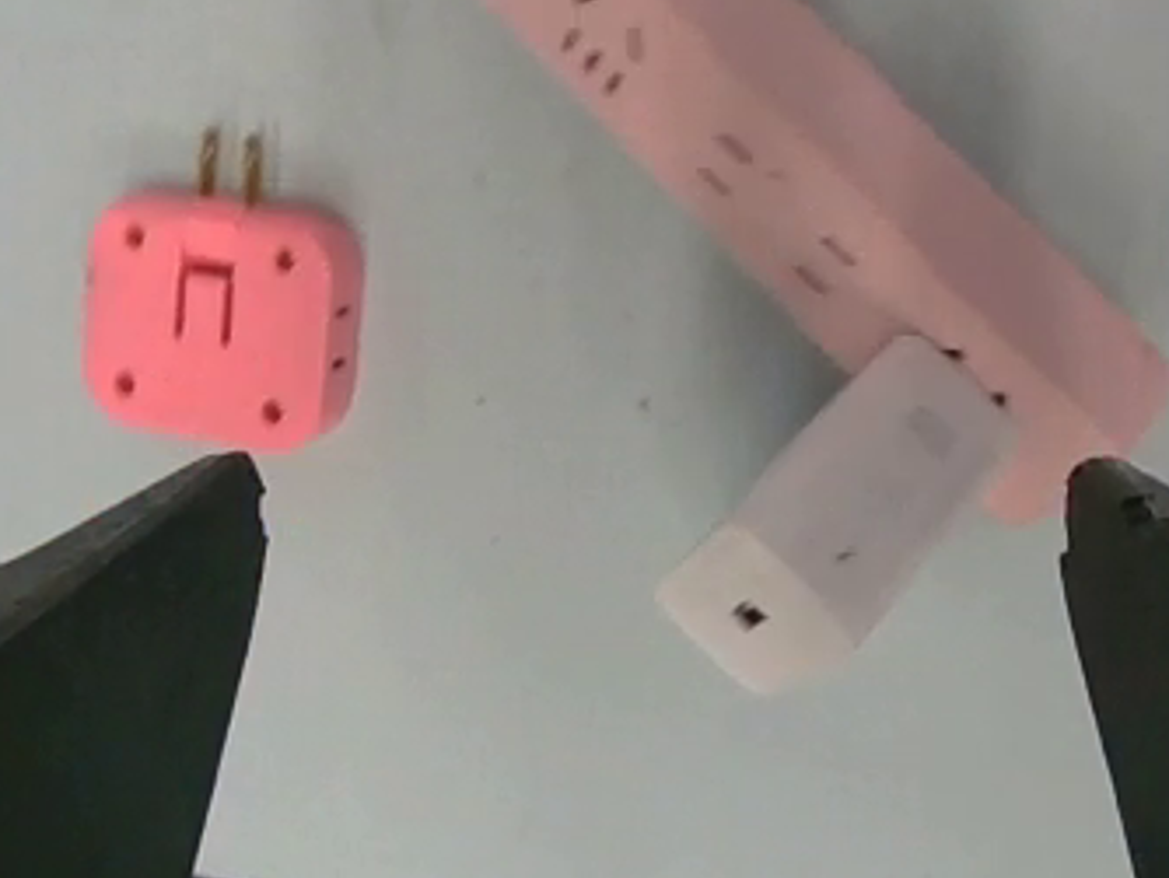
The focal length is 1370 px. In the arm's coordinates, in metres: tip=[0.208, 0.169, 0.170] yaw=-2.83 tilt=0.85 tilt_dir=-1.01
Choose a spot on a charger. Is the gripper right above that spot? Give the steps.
Charger: pixel (806, 568)
Where the gripper would land: (828, 378)
Error right in the picture ≈ 0.001 m
Error up in the picture ≈ -0.029 m
Picture right, in the arm's axes = (cos(yaw), sin(yaw)) = (cos(-2.83), sin(-2.83)) = (-0.952, -0.307)
Picture up, in the arm's axes = (-sin(yaw), cos(yaw)) = (0.307, -0.952)
Move = error right · picture right + error up · picture up = 0.001 · (-0.952, -0.307) + (-0.029) · (0.307, -0.952) = (-0.010, 0.027) m
New position = tip + move = (0.208, 0.169) + (-0.010, 0.027) = (0.198, 0.196) m
Distance to move = √((-0.010)² + 0.027²) = 0.029 m
Lined up (within 0.02 m)? 0.029 ≥ 0.02, so no
